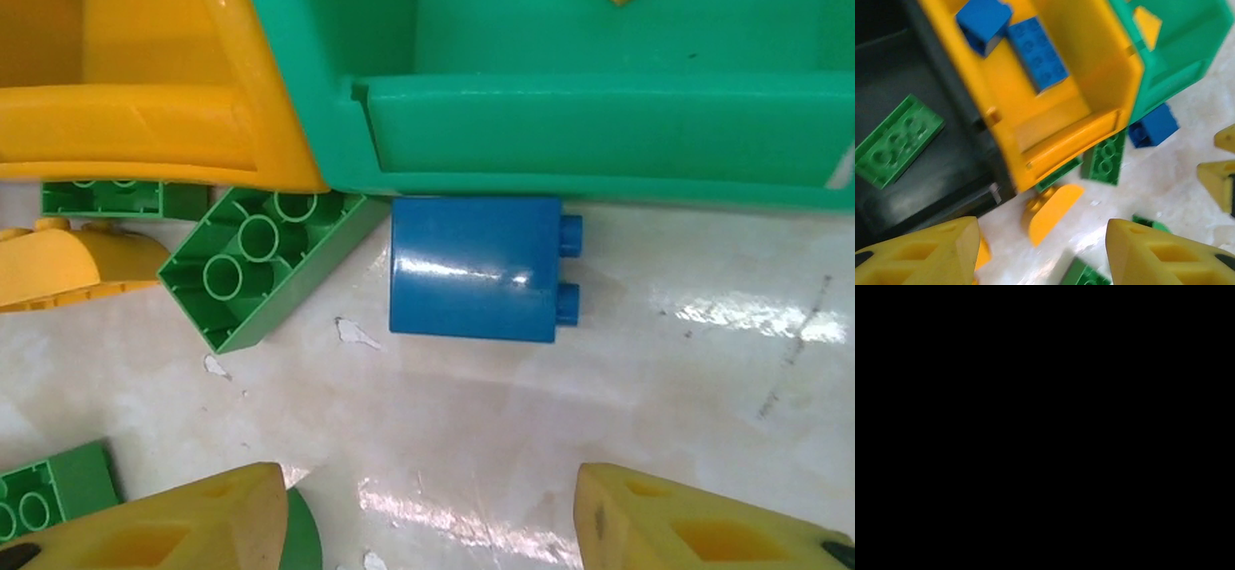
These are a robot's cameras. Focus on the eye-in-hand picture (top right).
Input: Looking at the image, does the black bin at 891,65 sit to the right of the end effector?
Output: No
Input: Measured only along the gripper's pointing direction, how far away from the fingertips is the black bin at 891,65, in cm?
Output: 13.3 cm
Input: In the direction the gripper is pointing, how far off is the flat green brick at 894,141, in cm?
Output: 8.6 cm
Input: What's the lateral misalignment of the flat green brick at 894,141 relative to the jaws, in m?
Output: Left 0.111 m
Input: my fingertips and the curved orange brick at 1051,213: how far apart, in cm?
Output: 10.2 cm
